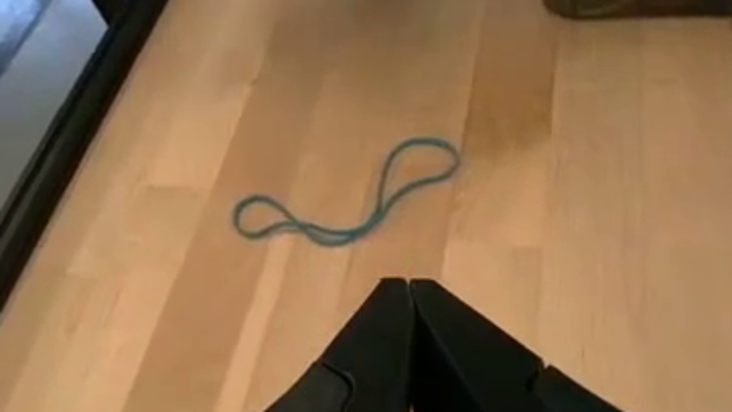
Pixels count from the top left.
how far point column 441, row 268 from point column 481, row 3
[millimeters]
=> ~198 millimeters
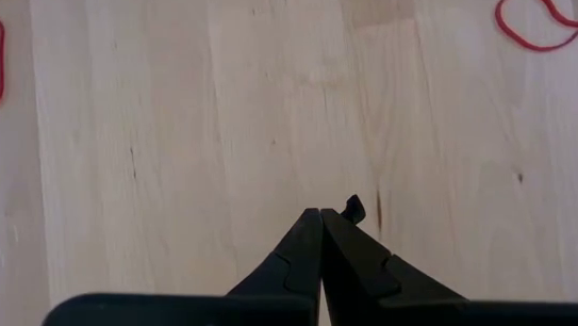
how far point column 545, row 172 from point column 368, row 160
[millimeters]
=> ~106 millimeters
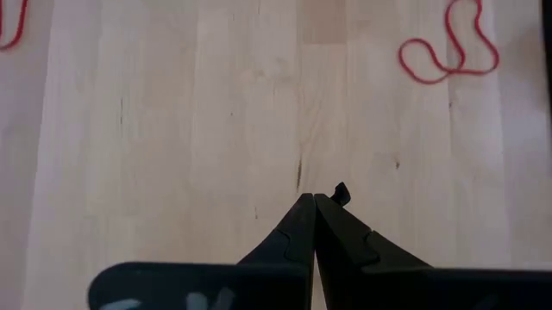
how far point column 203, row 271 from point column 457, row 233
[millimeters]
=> ~270 millimeters
